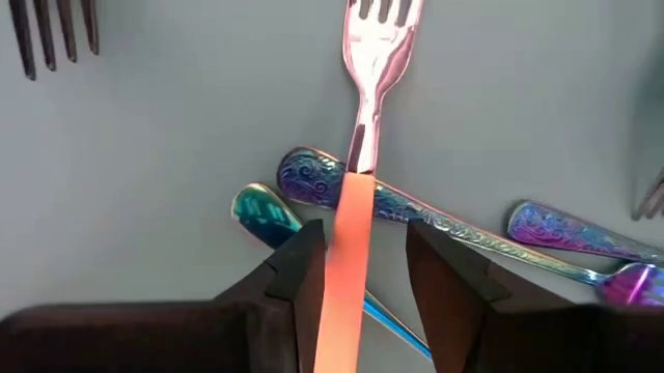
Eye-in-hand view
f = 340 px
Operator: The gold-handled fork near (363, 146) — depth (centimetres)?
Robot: 11.8 cm.
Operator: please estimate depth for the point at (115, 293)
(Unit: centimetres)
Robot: 12.8 cm.
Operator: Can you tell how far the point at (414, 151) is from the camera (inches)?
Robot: 4.9 in.
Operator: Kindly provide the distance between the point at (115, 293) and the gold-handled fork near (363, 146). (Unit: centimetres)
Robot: 10.9 cm.
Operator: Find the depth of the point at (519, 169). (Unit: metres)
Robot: 0.129 m.
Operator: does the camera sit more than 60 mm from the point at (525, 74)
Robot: Yes.
